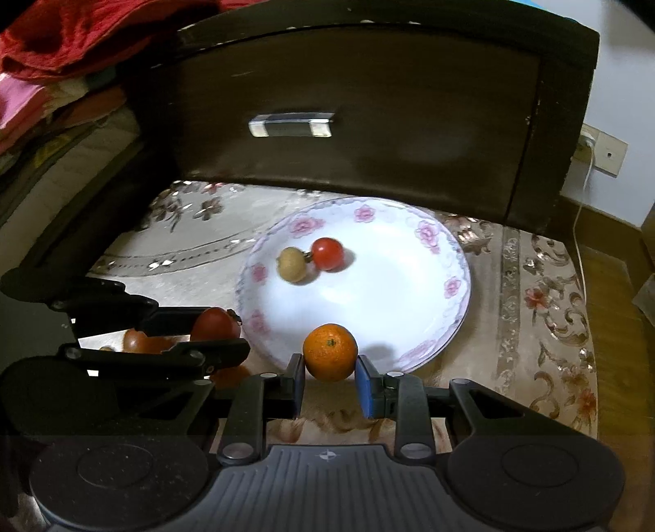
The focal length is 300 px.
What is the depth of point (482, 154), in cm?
23.0
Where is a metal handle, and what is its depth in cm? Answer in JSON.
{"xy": [291, 123], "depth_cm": 26.4}
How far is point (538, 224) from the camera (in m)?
0.253
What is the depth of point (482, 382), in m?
0.190
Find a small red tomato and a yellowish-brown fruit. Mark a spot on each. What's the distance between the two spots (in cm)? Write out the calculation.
Small red tomato: pixel (326, 253), depth ≈ 25.1 cm
Yellowish-brown fruit: pixel (292, 264), depth ≈ 24.6 cm
Difference in the image plane ≈ 3.0 cm
Depth difference = 25.1 − 24.6 = 0.5 cm
Distance = √(difference in the image plane² + depth difference²) = √(3.0² + 0.5²) = 3.0 cm
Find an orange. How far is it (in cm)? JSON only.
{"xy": [330, 357], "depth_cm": 13.5}
